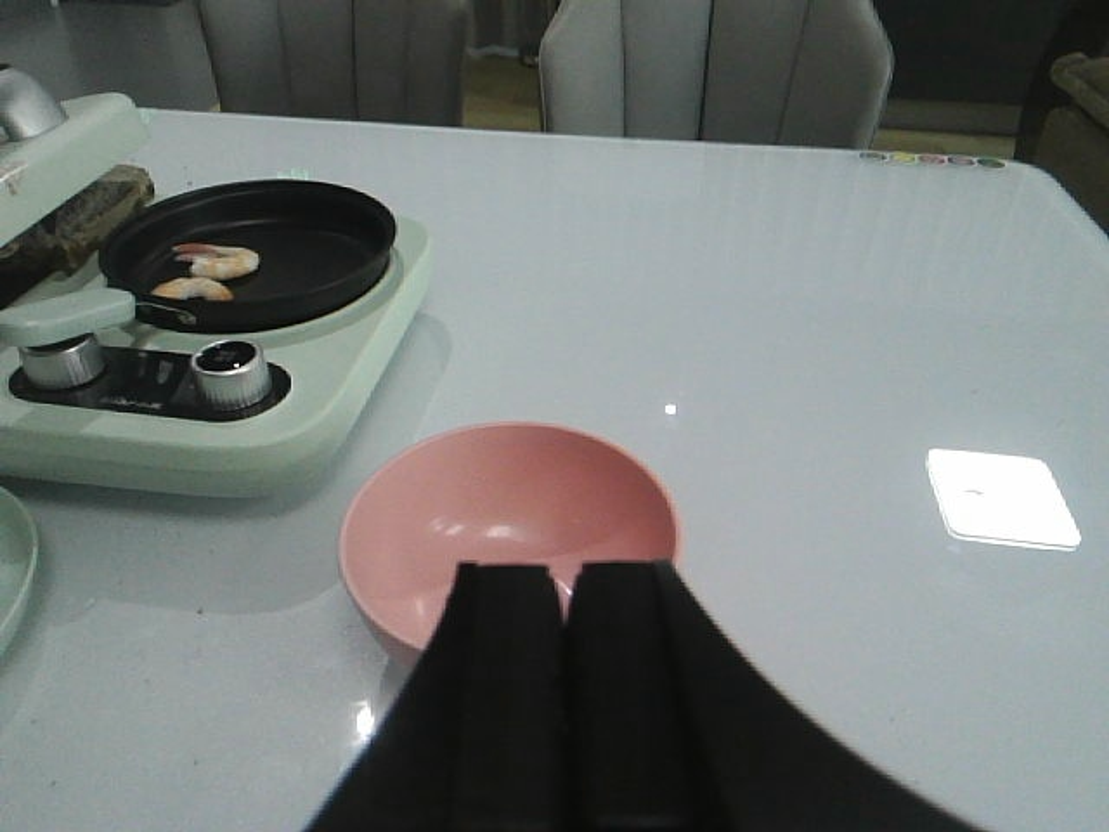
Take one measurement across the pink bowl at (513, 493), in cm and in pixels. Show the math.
Actual size: about 13.0 cm
Edge pixels: (341, 570), (648, 471)
Size in the image = sqrt((648 - 341)^2 + (570 - 471)^2) = 323 px
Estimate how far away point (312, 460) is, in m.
0.402
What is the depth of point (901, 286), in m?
0.634
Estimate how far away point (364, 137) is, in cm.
88.5
